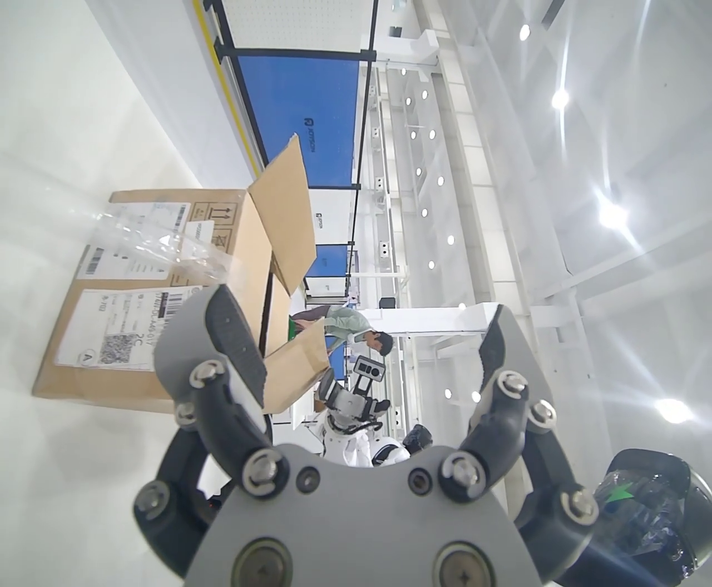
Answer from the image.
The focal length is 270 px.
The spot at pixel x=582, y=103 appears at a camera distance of 12.7 ft.
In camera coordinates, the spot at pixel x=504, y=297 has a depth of 17.8 ft.
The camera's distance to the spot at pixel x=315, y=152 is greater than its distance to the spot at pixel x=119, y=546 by 8.1 ft.
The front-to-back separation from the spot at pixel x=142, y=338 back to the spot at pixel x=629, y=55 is 9.1 ft.
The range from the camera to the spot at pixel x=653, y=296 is 10.5 ft.
